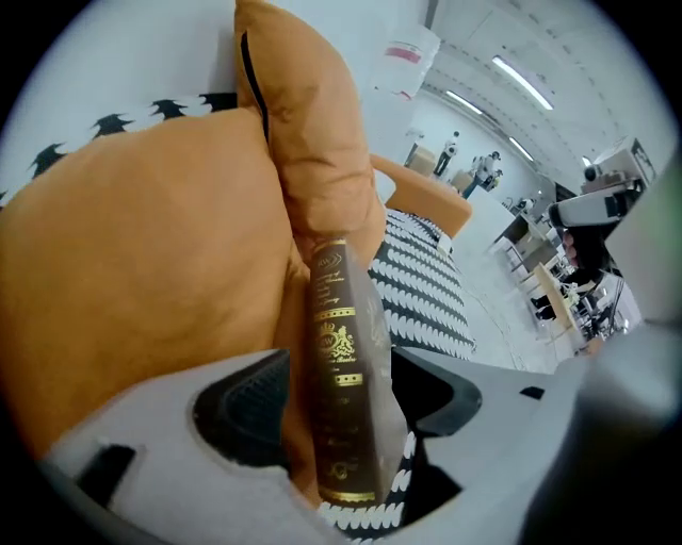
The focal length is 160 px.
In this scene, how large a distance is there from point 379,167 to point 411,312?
20.80 inches

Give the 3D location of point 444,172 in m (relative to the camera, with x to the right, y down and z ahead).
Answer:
(3.054, -2.923, 3.843)

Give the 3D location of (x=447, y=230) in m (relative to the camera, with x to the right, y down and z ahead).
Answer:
(0.464, -0.181, 0.625)

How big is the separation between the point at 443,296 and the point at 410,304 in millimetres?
131

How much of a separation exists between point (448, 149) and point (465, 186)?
1179 millimetres

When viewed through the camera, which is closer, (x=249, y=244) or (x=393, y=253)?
(x=249, y=244)

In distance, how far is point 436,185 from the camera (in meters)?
0.546

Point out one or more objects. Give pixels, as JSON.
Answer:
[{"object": "orange cushion", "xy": [310, 139]}, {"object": "book", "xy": [342, 318]}]

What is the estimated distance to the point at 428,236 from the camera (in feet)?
1.832

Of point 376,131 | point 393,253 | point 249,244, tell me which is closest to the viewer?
point 249,244

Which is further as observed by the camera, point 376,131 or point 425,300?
point 376,131

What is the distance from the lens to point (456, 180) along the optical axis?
3.749 m

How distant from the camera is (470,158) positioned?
324.4 centimetres

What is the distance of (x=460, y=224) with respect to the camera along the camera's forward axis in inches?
23.08

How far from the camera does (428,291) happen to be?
14.48 inches

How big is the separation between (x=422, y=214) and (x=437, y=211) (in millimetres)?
64

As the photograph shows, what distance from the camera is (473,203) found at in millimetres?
2811

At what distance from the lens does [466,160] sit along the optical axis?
10.971ft
